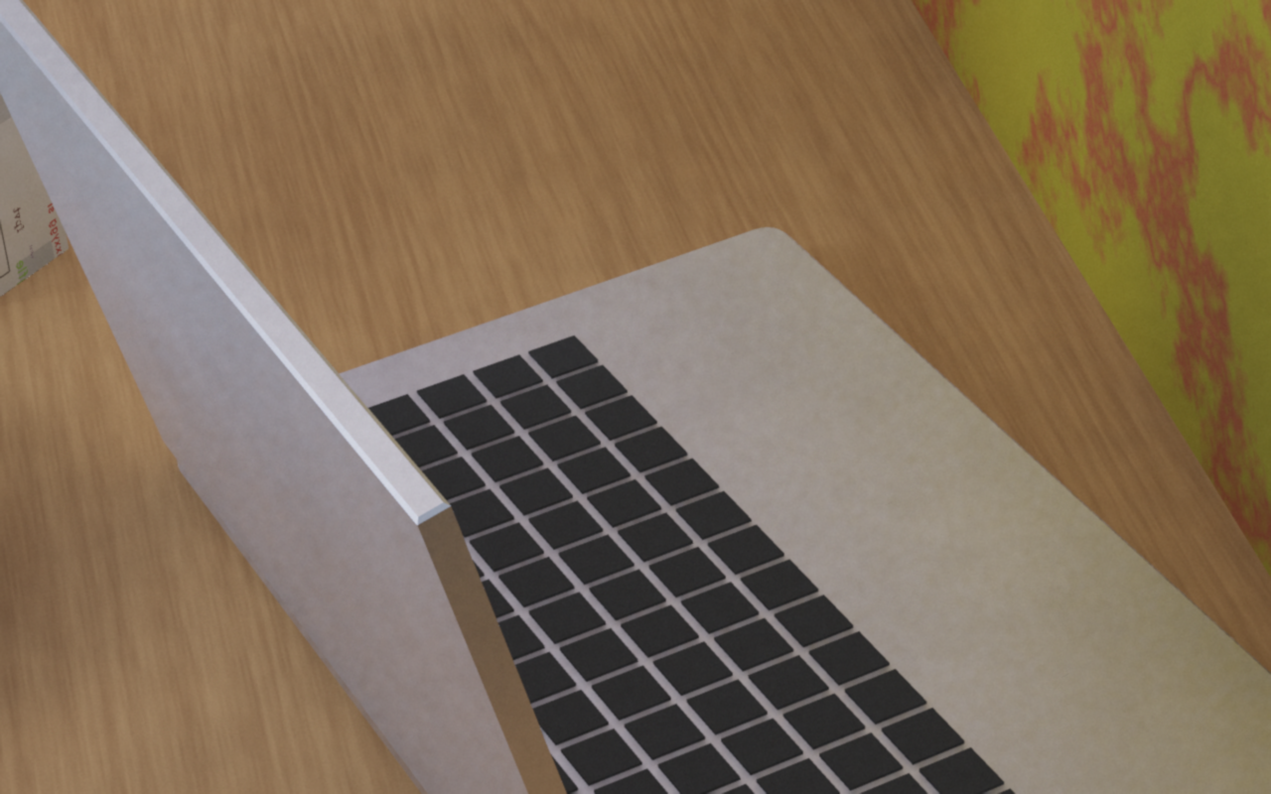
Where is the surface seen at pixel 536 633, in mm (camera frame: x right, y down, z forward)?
(-27, 65, 1000)

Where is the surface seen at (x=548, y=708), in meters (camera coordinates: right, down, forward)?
(-0.023, 0.084, 0.972)

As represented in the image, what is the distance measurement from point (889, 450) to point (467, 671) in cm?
30.2

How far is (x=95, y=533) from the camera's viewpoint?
3.512 ft

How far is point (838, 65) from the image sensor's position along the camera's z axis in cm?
126.5

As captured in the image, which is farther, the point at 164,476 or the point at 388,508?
the point at 164,476

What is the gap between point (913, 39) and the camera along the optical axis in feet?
4.188

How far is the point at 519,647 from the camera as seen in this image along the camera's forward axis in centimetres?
99.4

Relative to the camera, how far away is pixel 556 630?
999mm

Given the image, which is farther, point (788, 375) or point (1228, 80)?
point (788, 375)

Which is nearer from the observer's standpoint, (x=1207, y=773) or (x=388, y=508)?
(x=388, y=508)

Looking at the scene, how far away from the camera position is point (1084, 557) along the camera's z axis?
101.2 cm

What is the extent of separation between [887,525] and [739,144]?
0.770ft

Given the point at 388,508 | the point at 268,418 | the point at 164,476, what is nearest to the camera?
the point at 388,508

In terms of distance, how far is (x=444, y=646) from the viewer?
2.601 feet

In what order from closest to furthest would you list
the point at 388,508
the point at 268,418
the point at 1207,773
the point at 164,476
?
the point at 388,508 < the point at 268,418 < the point at 1207,773 < the point at 164,476

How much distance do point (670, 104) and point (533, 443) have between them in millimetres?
216

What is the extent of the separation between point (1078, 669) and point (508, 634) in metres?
0.157

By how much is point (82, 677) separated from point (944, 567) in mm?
244

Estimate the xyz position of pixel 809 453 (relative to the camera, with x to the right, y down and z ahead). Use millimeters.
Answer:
(51, 16, 1060)

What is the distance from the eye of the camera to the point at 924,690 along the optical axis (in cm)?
96.9

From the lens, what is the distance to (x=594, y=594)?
39.80 inches

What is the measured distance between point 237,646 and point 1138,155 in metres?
0.300
